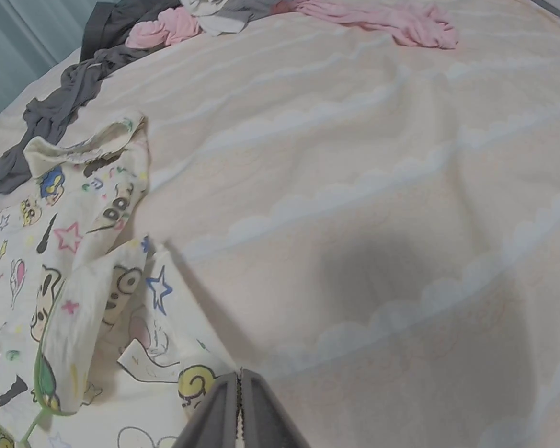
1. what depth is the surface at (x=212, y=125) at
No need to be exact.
8 inches
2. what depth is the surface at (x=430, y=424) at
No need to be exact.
3 inches
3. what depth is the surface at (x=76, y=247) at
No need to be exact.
5 inches
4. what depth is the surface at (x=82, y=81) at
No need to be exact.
12 inches
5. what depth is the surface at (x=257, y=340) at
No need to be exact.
4 inches
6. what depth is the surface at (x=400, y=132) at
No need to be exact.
7 inches
